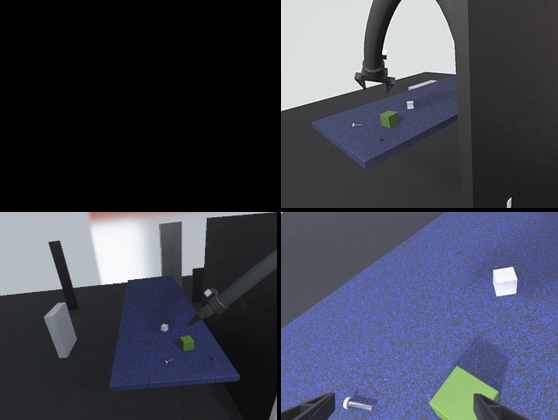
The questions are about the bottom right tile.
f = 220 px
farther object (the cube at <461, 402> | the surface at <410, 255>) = The surface at <410, 255>.
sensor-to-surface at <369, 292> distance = 43.5cm.
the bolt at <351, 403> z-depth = 29.0cm.
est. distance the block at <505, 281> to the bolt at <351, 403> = 27.0cm.
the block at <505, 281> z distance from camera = 32.4cm.
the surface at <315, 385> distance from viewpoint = 33.4cm.
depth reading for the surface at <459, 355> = 30.4cm.
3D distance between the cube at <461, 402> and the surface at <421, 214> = 256.5cm.
